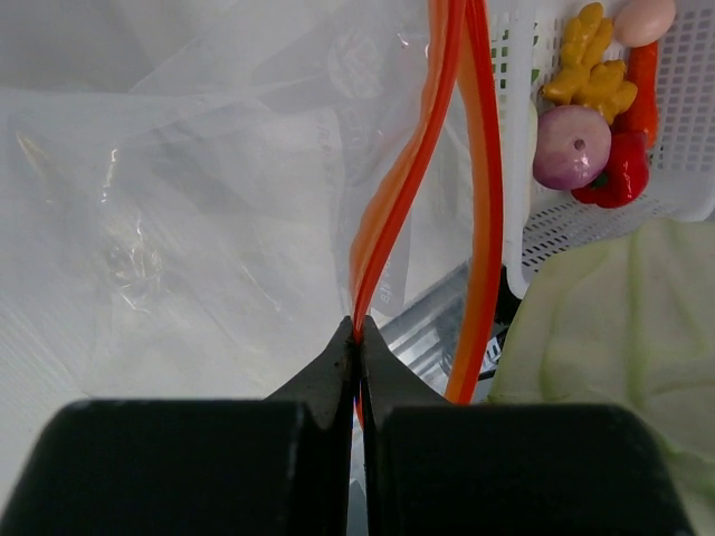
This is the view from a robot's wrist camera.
> Estimate depth: the point at 256,199. (in centimeters)
~31.5 cm
> Can you see the zip-top bag?
yes
> How far off is the point at 311,375 from whoever took this picture? (in centimeters)
~9.4 cm
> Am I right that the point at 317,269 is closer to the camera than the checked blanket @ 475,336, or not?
not in view
